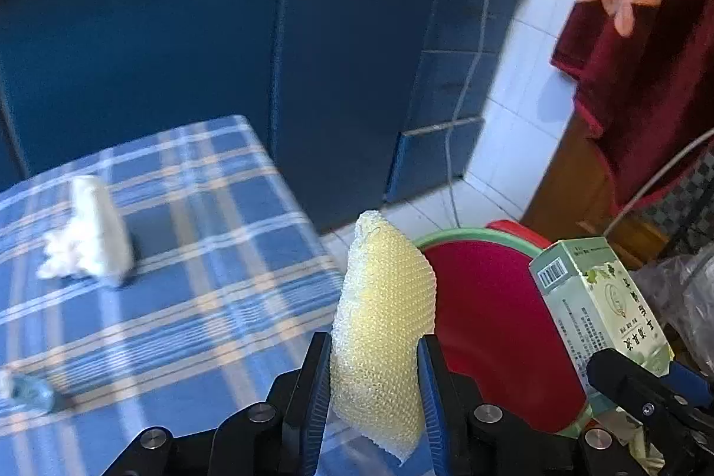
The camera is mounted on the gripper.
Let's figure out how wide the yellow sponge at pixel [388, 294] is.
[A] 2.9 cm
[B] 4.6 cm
A
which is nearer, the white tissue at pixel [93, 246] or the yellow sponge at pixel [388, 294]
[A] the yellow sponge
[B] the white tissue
A
